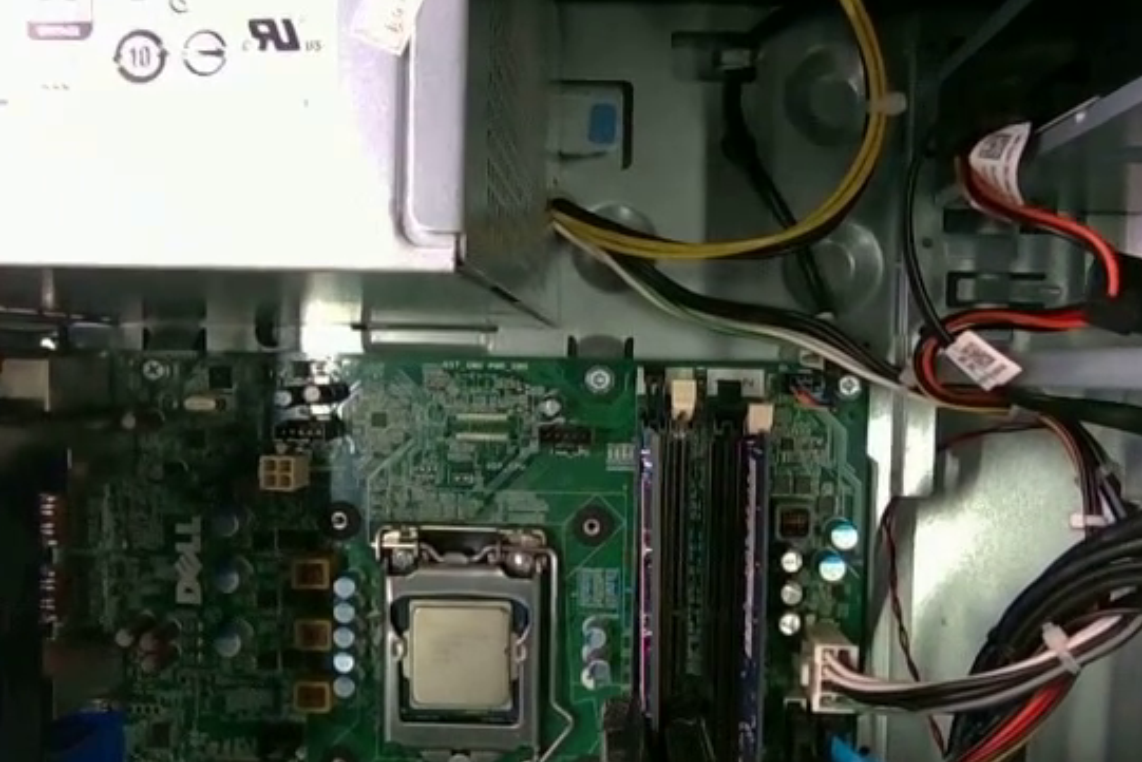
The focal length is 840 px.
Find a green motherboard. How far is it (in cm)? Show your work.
Pixel: (315, 547)
Endpoints: (66, 627), (864, 627)
Size in pixels = 864 - 66 = 798 px
Real size ~ 23.9 cm
Distance = focal length * real size / size in pixels = 840 * 23.9 / 798 = 25.2 cm
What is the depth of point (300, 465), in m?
0.24
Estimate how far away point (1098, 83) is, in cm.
16.2
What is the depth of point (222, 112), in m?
0.10
